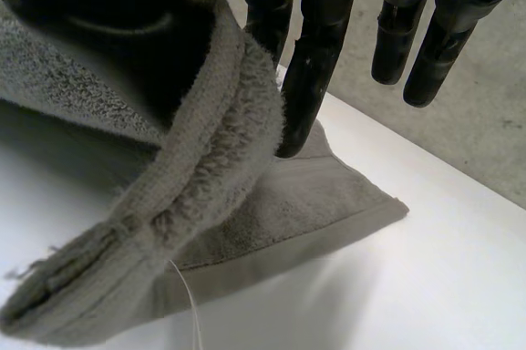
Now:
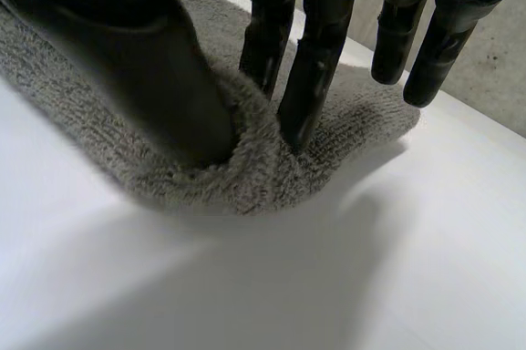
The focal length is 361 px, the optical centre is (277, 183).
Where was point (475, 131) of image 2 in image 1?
[373, 144]
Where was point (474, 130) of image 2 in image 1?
[372, 143]
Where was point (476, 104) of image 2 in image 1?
[381, 119]
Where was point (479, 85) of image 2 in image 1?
[382, 103]
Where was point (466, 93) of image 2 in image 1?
[372, 109]
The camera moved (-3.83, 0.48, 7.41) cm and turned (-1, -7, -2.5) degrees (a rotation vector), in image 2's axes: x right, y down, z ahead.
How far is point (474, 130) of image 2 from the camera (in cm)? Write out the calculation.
In image 1: (372, 143)
Lens distortion: small
Corrected for the turn = (372, 143) rotated by (1, 7, 2.5) degrees = (423, 140)
Disparity in x = 423 - 474 = -51 px
Pixels from centre = 423 - 277 = 146 px
Depth = (focal length * move right - pixels from centre * move ahead) / disparity = (361 * (-3.83) - 146 * 7.41) / (-51) = (-1382.63 - 1081.86) / (-51) = -2464.49 / (-51) = 48.3 cm
